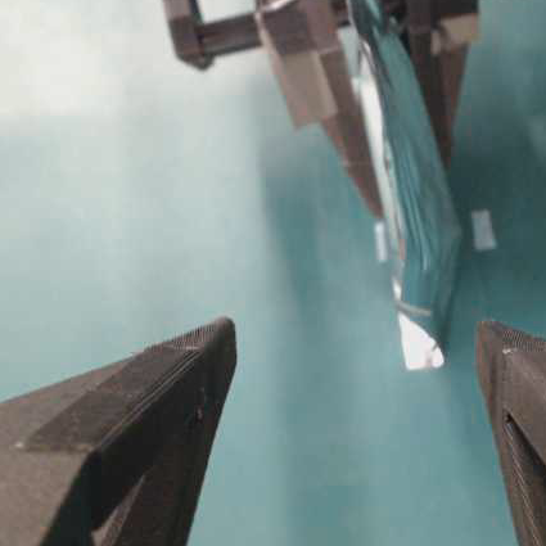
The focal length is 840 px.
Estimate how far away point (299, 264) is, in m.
0.389
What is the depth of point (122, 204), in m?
0.405
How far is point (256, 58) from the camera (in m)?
0.416
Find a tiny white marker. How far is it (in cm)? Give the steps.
Position in the image: (483, 229)
Opposite edges: (479, 209), (486, 251)
Apparent size = sqrt((486 - 479)^2 + (251 - 209)^2) = 43 px
Physical size ≈ 2.0 cm
Depth = focal length * physical size / apparent size = 840 * 2.0 / 43 = 39.1 cm
